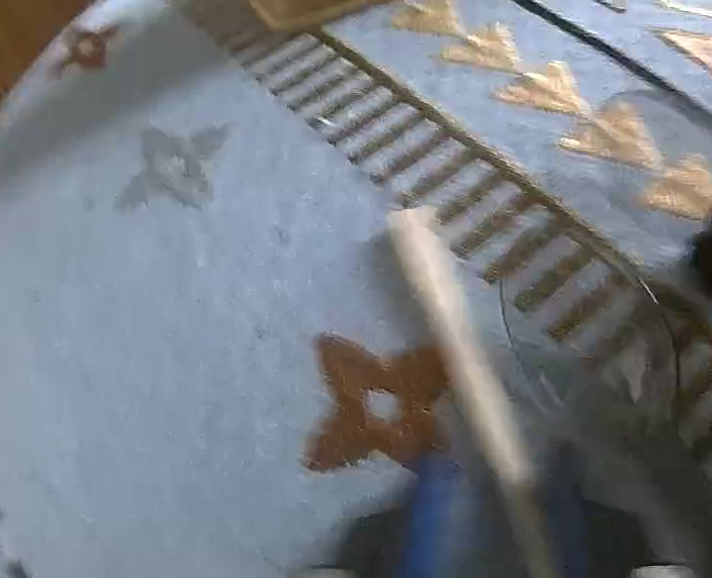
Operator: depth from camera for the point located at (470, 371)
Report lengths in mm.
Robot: 136
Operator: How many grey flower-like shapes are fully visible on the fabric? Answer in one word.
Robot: One
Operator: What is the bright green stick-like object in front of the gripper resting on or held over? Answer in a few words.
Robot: The stick is pale beige, not green; it's over a patterned fabric surface.
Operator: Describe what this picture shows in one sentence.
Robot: A blurry close view from a gripper shows a pale, stick-like object over a light bluish rug or cloth patterned with flower-like shapes, brown stripes and tan triangles.
